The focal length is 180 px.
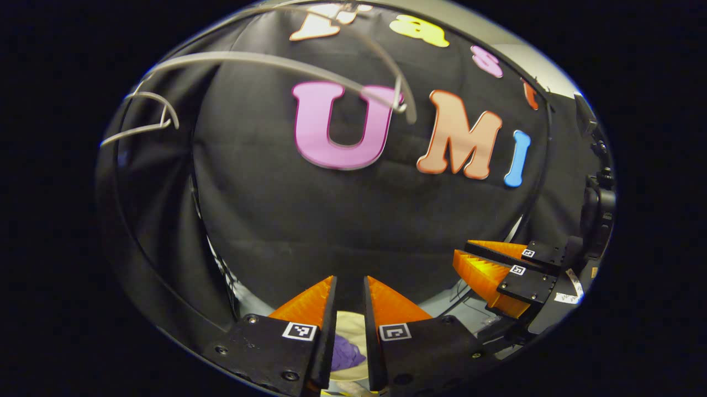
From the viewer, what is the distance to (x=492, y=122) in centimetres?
37.1

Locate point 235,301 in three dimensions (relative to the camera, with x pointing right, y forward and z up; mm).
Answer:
(-523, 528, -501)

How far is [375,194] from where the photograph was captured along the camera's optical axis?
500 mm

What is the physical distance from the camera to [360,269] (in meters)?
0.59

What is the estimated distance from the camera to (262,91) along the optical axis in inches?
13.90

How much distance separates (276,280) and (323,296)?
54.9cm

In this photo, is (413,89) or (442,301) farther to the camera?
(442,301)

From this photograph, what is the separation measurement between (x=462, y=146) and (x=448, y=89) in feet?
0.66

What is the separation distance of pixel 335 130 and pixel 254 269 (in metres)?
0.57

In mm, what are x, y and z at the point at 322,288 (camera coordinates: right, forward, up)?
(-25, 124, -79)

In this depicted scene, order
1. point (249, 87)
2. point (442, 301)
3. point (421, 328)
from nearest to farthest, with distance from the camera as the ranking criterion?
point (421, 328) < point (249, 87) < point (442, 301)

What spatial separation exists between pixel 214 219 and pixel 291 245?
0.29 metres

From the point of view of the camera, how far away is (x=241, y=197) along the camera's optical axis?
0.46 metres

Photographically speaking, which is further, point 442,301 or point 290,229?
point 442,301

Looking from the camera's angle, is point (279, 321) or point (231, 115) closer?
point (279, 321)

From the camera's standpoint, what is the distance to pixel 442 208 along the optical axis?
0.53 meters

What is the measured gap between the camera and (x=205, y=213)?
44.6cm

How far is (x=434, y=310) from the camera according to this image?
2.197ft

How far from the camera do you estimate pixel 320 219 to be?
516 mm

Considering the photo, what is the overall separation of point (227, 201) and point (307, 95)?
43.1 cm

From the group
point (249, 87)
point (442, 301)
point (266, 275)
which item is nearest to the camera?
point (249, 87)

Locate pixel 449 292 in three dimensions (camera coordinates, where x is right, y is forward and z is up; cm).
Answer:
(54.5, 76.8, -58.5)

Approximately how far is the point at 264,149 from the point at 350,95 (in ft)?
0.95
